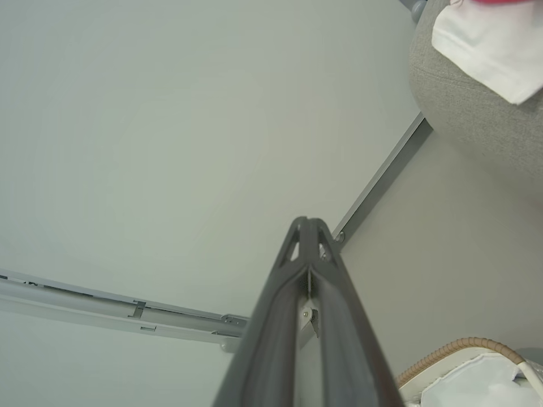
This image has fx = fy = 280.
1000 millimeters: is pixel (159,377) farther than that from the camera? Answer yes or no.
No.
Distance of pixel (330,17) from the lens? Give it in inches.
Roughly 20.1 inches.
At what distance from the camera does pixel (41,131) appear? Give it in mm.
Roughly 569 millimeters.
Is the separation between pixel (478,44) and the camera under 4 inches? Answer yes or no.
No.
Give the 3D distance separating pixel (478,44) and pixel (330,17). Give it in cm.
Roughly 38.8 centimeters.
